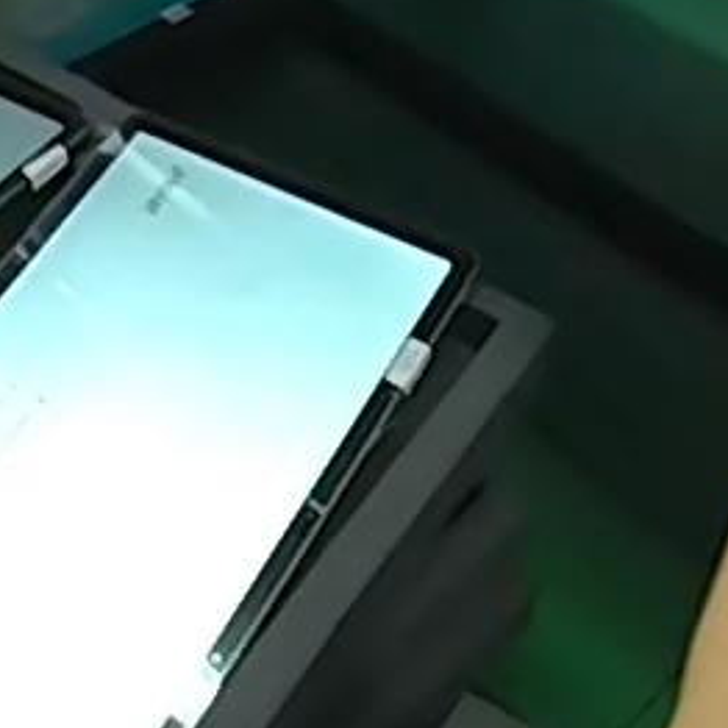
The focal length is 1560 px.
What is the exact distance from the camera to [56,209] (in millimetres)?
625

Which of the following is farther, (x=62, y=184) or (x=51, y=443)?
(x=62, y=184)

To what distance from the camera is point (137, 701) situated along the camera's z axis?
1.714ft

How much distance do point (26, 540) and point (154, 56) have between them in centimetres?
59.2

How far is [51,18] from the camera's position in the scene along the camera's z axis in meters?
1.043

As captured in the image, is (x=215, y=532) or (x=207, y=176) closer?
(x=215, y=532)

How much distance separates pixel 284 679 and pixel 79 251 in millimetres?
199

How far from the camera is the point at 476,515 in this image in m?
0.635

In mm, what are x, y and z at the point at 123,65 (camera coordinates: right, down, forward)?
(-167, -207, 1063)

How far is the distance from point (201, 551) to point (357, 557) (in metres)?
0.057

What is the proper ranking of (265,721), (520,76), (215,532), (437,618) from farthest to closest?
(520,76) > (437,618) > (215,532) > (265,721)

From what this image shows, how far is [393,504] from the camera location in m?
0.549

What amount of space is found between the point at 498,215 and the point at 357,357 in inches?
32.07

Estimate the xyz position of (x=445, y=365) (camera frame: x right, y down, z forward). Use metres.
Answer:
(0.031, 0.000, 0.589)

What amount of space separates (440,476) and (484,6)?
4.231 feet

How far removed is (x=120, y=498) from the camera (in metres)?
0.563

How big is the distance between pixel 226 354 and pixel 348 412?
0.173ft

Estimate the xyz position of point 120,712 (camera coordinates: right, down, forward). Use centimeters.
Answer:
(-8.0, 11.3, 52.1)

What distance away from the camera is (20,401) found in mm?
581

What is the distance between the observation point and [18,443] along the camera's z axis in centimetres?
57.2

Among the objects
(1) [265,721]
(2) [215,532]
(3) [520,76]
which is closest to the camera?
(1) [265,721]

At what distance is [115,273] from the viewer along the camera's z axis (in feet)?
1.997

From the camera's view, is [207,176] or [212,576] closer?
[212,576]
